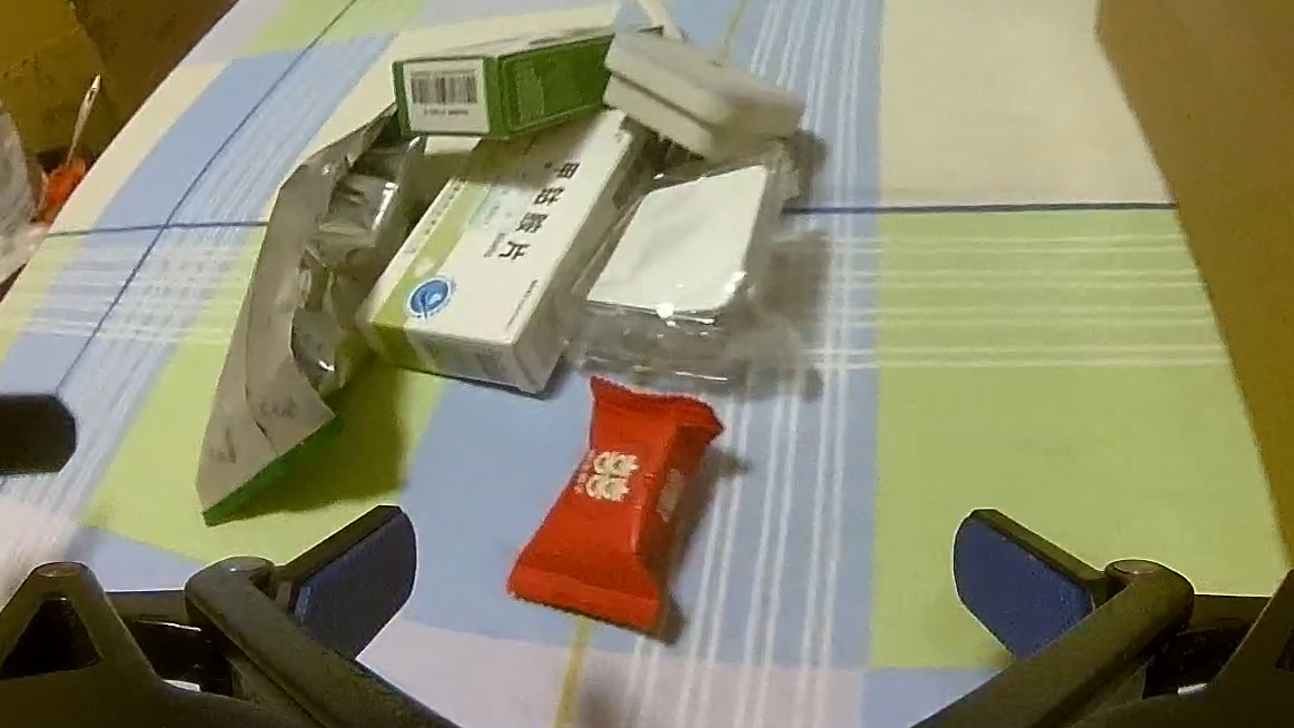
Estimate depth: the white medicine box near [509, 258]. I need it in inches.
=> Depth: 11.0 inches.
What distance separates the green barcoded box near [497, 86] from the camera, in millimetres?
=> It's about 275 millimetres away.
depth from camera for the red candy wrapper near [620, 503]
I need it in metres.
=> The depth is 0.212 metres.
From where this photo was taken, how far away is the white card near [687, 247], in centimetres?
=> The white card near [687, 247] sits about 25.9 centimetres away.
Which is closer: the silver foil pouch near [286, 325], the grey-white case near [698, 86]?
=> The silver foil pouch, I think.
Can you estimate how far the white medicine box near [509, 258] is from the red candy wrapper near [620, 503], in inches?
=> 4.2 inches
